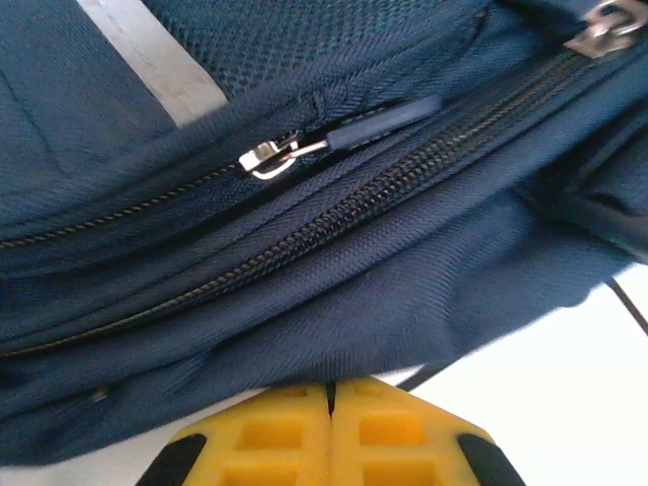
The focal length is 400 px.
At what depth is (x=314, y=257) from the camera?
83 millimetres

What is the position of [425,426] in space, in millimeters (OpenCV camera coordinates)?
(17, 30, 67)

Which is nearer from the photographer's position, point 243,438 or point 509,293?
point 243,438

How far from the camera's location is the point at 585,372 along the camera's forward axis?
0.129m

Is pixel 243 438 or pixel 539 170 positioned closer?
pixel 243 438

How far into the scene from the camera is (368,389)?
80 mm

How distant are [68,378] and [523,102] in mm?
114

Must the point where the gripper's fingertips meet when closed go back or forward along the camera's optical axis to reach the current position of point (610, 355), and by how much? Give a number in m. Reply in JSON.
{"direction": "forward", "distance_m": 0.038}

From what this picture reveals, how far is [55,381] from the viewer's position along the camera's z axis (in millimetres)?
86

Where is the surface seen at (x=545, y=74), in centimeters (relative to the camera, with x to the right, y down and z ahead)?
(4.7, -3.6, 8.4)

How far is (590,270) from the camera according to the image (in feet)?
0.291

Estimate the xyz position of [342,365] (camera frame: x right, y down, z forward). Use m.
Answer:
(0.004, 0.025, 0.083)

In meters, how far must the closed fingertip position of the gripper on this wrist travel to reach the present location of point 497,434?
0.065

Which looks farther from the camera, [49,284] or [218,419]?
[49,284]

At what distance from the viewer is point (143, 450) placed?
11.4cm

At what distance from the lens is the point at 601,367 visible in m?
0.130

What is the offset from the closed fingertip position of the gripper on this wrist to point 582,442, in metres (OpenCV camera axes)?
(0.080, 0.027, 0.029)

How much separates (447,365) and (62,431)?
0.106 metres

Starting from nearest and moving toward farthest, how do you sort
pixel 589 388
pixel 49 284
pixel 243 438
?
pixel 243 438
pixel 49 284
pixel 589 388

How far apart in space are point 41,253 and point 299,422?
0.065m

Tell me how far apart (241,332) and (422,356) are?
1.57 inches

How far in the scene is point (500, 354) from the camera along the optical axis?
0.130 m

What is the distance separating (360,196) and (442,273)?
0.98 inches

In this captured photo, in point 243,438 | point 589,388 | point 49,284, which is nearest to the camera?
point 243,438

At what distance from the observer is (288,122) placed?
81mm

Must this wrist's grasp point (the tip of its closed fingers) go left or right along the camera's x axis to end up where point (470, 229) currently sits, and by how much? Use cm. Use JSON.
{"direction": "right", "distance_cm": 3.2}
